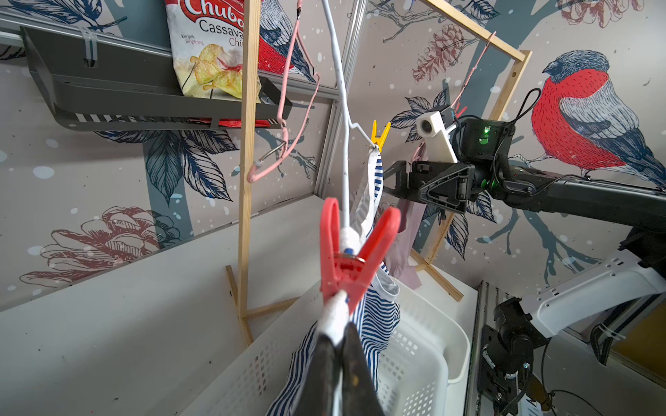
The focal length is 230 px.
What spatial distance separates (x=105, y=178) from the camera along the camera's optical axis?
19.07 inches

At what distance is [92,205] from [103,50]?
29.3 centimetres

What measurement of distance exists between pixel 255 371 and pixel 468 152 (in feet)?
1.56

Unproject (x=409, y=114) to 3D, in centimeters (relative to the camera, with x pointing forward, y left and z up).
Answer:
(82.2, -27.5, 29.2)

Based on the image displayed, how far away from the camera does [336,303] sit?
0.09 meters

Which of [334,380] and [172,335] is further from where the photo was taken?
[172,335]

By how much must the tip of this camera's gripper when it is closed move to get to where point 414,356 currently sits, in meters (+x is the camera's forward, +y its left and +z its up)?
(0.329, -0.151, -0.209)

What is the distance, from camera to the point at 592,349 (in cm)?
65.1

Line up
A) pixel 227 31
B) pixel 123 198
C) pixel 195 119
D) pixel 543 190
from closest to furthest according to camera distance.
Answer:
pixel 543 190
pixel 195 119
pixel 227 31
pixel 123 198

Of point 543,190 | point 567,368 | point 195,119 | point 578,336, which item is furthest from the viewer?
point 578,336

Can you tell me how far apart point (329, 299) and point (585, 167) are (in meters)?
0.85

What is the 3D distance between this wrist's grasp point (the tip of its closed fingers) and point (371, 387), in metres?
0.03

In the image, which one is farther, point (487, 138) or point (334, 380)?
point (487, 138)

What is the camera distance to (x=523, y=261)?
0.74 metres

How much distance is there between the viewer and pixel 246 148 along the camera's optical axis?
31.6cm

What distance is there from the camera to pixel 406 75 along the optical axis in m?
0.80

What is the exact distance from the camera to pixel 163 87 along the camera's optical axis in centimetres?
44.8

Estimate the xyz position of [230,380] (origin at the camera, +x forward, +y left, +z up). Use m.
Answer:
(0.304, 0.132, -0.216)

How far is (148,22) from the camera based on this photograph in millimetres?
438

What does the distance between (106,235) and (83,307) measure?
148mm

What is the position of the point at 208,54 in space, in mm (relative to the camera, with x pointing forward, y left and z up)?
(446, 234, 266)

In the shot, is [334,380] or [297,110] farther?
[297,110]

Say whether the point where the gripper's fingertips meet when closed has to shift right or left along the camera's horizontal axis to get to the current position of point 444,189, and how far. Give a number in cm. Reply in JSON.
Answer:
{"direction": "right", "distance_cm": 16.2}

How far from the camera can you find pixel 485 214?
30.17 inches

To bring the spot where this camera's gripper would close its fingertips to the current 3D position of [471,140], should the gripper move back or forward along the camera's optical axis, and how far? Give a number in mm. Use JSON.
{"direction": "forward", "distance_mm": 302}

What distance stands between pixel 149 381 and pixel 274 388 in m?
0.19

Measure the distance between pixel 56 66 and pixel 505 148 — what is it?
696mm
